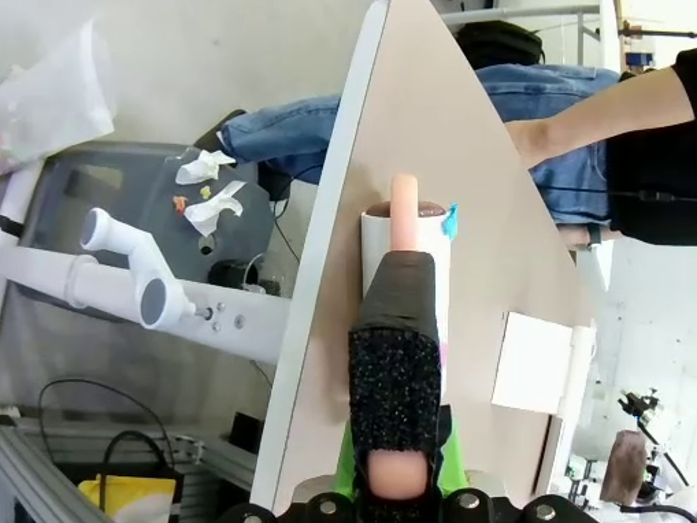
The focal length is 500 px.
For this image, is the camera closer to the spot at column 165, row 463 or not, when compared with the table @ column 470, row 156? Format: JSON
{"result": false}
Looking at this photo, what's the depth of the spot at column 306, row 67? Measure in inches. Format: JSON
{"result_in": 59.1}
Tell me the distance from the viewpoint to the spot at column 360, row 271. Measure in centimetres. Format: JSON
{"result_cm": 26.9}
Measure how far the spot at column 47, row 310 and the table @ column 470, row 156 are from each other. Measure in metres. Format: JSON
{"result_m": 0.891}
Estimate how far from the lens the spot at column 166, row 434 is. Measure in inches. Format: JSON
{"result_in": 39.1}
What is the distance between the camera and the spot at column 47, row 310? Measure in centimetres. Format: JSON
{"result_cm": 88.6}
